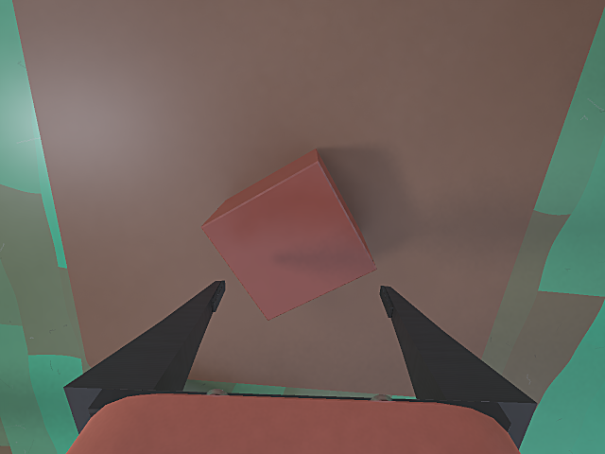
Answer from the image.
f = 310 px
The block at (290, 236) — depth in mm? Approx. 149 millimeters.
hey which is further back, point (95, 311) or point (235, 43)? Point (95, 311).
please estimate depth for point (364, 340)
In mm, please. Approx. 229 millimeters.
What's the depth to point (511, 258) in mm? Approx. 204 millimeters.
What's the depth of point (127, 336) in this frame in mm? Approx. 232 millimeters.
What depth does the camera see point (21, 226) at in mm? Approx. 204 millimeters.
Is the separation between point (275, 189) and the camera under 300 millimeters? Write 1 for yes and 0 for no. 1
